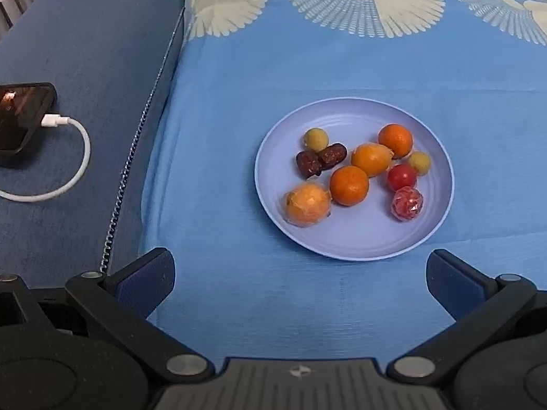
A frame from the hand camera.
**Does the left side of the frame lie nearer to the red fruit at (408,201) than the right side does?**
no

**Which image half, right or left, should the arm drop a lid in so it shares a side with the part of the plate at (362,232)?**
right

